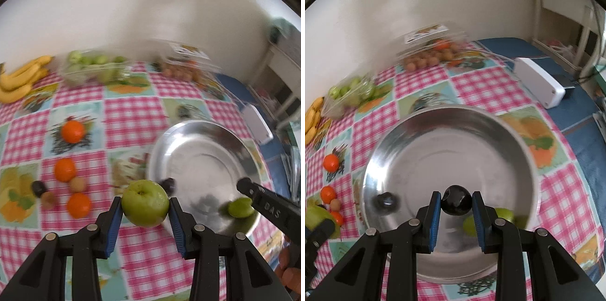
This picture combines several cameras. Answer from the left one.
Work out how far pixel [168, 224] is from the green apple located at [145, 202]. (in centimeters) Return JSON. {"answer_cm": 8.8}
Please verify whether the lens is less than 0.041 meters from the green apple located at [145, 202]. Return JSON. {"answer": false}
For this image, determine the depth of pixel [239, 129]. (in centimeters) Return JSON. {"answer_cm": 32.0}
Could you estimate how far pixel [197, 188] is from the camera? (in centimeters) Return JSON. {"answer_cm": 22.2}
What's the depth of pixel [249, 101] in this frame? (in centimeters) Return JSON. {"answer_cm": 42.2}
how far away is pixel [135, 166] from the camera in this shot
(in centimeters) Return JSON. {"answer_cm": 22.2}
